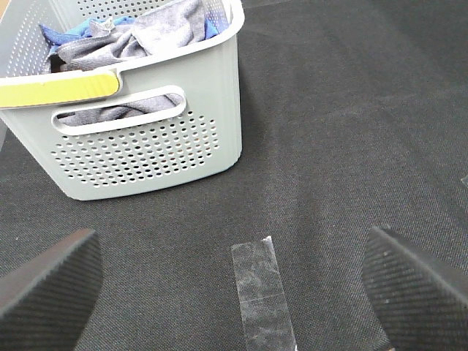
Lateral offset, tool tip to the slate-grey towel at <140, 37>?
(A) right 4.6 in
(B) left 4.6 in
B
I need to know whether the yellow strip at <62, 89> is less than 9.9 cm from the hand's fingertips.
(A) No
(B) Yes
A
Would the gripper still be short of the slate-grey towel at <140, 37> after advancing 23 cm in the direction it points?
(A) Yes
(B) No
A
